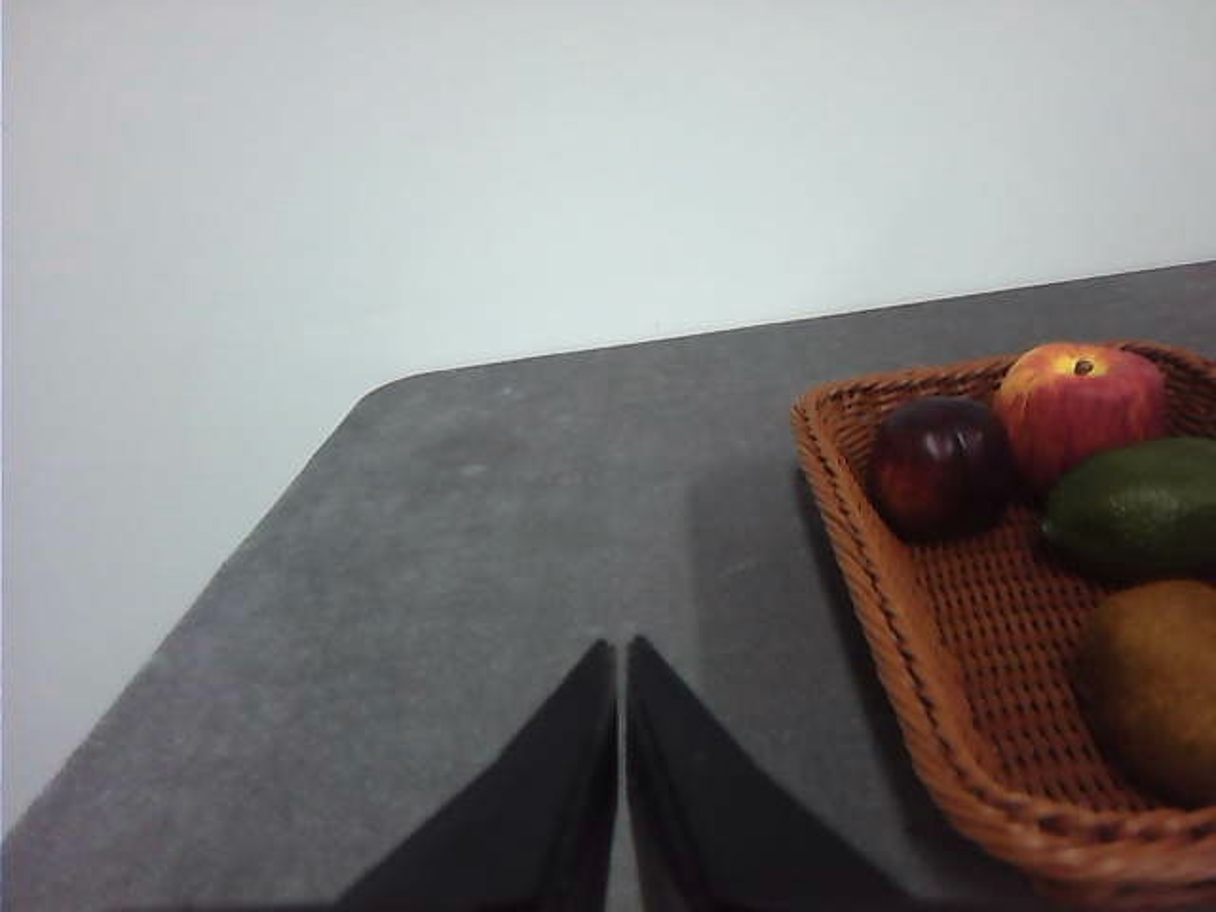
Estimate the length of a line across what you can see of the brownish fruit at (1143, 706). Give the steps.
Physical size ≈ 6.2 cm
Opposite edges: (1143, 586), (1143, 789)
Size in the image = 789 − 586 = 203 px
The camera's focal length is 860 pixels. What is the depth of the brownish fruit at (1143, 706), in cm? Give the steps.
Distance = focal length × physical size / size in the image = 860 × 6.2 / 203 = 26.3 cm
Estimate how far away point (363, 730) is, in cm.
35.9
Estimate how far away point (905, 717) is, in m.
0.244
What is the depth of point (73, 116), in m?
0.681
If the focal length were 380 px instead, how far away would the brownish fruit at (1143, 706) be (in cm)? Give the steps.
Distance = focal length × physical size / size in the image = 380 × 6.2 / 203 = 11.6 cm
